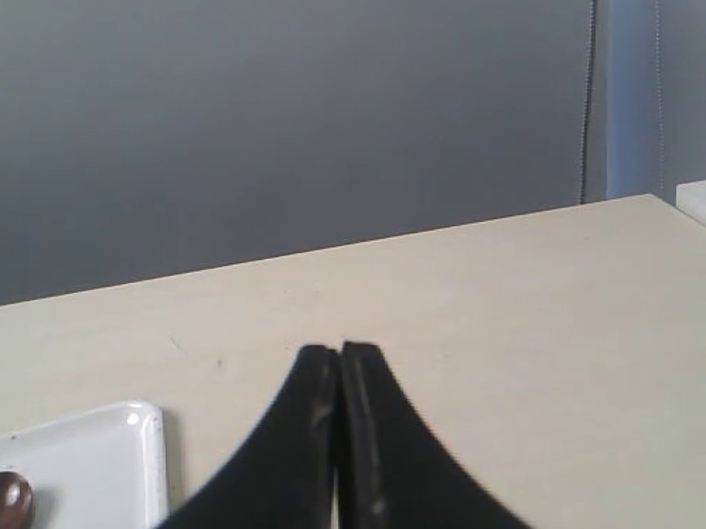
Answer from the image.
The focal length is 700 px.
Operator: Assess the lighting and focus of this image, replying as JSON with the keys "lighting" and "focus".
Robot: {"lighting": "soft and fairly even", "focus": "slightly soft, with the gripper blurred"}
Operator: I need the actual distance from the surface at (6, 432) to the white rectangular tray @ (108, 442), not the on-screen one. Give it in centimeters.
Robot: 8.6cm
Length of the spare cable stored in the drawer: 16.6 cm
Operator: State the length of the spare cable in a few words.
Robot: 16.6 cm
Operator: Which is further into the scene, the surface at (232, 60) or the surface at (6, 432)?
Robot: the surface at (232, 60)
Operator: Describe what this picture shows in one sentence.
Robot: A dark two-fingered gripper points over a pale wood-toned table, with a white tray holding a dark brown object at the lower left and a grey backdrop behind.
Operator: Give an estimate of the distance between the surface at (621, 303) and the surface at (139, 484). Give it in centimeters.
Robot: 37.2cm
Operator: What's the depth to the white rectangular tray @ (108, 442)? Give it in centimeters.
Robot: 47.6cm
